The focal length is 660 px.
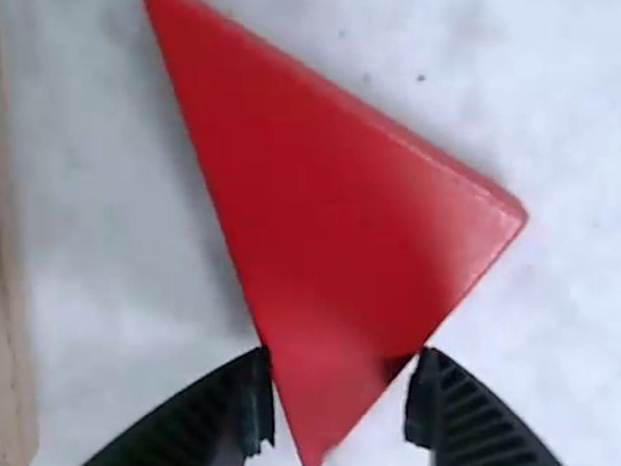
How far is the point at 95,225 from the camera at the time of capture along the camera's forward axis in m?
0.121

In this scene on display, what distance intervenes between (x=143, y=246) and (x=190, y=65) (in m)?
0.037

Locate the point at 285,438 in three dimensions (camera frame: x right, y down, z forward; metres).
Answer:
(-0.005, 0.044, 0.139)

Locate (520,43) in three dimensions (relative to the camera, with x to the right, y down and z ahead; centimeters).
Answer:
(3.3, -3.0, 10.6)

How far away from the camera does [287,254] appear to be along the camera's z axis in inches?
4.45

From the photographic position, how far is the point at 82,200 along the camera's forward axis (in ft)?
0.391

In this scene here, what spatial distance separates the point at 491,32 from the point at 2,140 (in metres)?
0.080

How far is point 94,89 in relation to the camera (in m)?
0.111

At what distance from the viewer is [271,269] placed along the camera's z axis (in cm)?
11.4

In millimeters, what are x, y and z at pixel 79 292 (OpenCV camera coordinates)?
(-45, 12, 127)

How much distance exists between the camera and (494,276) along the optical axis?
0.122m

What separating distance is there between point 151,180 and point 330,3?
0.043 metres

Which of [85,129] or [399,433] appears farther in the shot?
[399,433]

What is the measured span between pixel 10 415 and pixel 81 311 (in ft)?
0.087

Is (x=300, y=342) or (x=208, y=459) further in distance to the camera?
(x=300, y=342)

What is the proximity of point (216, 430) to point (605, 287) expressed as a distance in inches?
2.95

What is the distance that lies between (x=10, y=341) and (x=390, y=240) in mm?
75

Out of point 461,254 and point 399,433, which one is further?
point 399,433

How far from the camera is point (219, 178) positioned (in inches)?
4.30

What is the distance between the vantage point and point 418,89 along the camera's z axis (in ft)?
0.359

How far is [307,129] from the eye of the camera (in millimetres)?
105
